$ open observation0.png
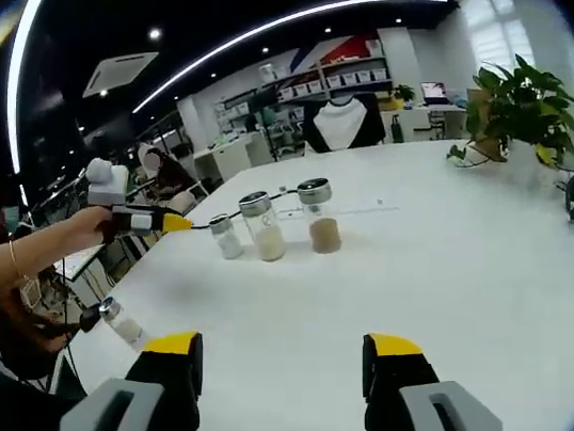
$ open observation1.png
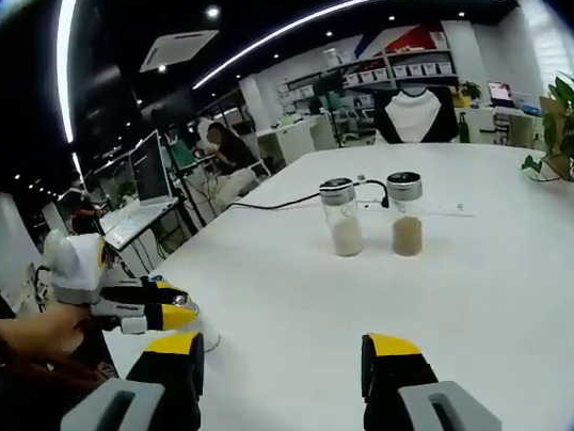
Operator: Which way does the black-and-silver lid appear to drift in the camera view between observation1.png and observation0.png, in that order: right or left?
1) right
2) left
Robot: 2) left
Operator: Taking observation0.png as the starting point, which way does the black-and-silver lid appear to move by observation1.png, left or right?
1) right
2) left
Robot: 1) right
